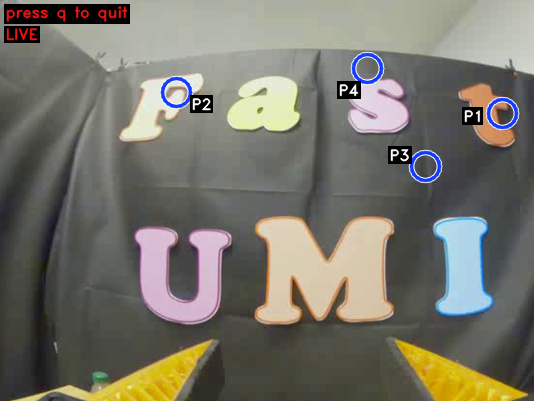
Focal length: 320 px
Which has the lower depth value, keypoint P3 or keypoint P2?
keypoint P3
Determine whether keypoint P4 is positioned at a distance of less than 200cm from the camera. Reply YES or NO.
YES
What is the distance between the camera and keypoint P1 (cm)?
82.9cm
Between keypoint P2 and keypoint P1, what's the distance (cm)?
111.9cm
